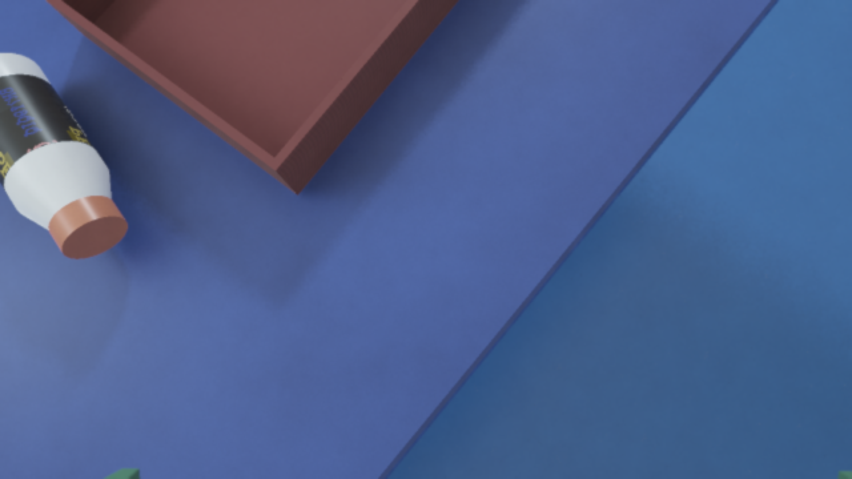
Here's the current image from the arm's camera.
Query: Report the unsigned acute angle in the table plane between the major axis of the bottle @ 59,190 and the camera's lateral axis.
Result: 52 deg
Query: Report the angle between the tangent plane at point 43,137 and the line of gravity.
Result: 59 deg
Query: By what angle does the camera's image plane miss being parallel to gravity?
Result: 75 deg
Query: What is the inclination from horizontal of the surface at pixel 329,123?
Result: 90 deg
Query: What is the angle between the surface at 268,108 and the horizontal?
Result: 0 deg
